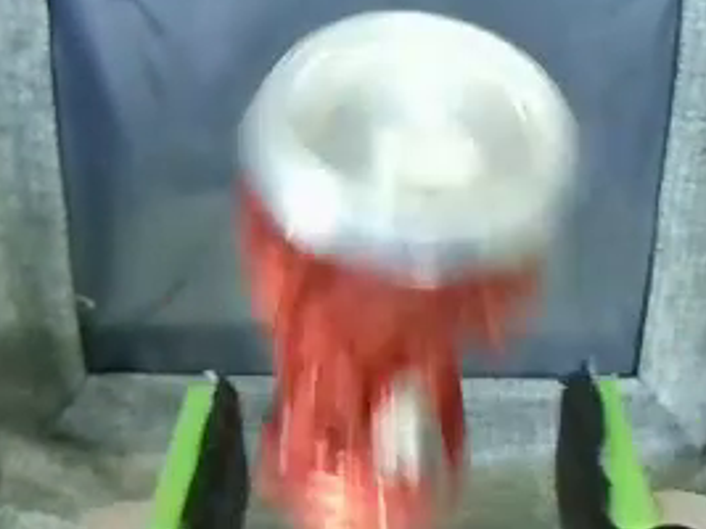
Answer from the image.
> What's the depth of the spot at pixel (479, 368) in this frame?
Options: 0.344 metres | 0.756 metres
0.344 metres
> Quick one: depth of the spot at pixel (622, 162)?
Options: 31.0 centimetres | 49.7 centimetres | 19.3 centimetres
31.0 centimetres
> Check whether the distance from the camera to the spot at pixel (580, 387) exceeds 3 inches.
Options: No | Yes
Yes
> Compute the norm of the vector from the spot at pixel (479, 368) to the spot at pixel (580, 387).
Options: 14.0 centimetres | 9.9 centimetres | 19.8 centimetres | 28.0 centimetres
19.8 centimetres
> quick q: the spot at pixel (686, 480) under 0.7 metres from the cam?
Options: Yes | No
Yes
